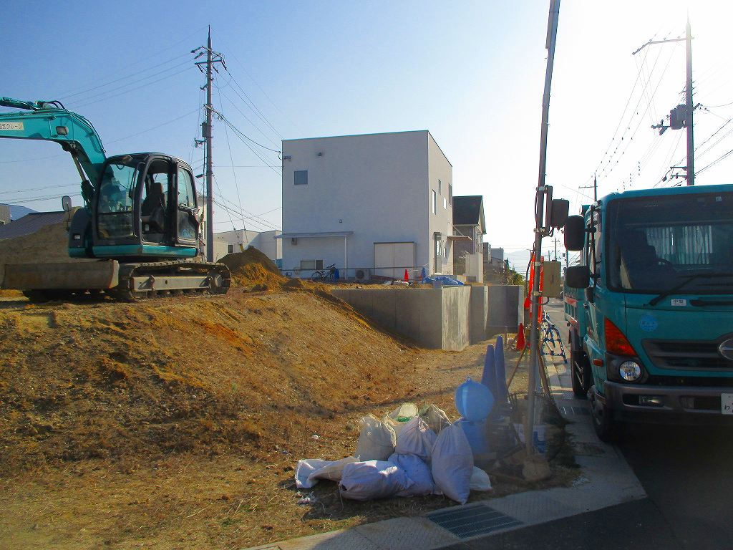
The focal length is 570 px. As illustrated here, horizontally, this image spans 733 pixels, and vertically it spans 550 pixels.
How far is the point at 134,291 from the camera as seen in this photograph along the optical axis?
32.7 ft

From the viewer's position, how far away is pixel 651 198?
6.02m

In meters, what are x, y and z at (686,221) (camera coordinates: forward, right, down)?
(5.89, 3.28, -0.55)

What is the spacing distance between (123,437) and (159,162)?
669 centimetres

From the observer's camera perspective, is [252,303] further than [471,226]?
No

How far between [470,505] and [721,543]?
180 cm

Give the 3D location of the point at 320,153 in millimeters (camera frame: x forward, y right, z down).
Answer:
(32406, -2603, -6841)

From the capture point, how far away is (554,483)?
17.4 ft

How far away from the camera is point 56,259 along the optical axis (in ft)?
88.6

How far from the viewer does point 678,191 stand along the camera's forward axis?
600 centimetres

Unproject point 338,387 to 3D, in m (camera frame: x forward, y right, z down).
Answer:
(9.38, -0.46, 1.84)

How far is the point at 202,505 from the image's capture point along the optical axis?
4781mm

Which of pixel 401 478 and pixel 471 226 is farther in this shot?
pixel 471 226

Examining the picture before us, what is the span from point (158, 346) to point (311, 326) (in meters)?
5.20

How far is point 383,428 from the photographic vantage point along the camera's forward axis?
5.45 metres

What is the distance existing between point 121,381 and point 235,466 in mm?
1863

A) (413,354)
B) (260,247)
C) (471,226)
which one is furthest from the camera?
(260,247)

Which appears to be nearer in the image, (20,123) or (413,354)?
(20,123)

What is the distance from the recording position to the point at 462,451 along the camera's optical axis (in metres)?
4.98

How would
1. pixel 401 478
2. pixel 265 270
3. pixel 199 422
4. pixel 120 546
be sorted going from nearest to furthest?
1. pixel 120 546
2. pixel 401 478
3. pixel 199 422
4. pixel 265 270

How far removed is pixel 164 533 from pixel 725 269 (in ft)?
18.1

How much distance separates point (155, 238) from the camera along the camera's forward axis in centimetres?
1115

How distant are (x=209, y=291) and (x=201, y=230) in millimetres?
1374
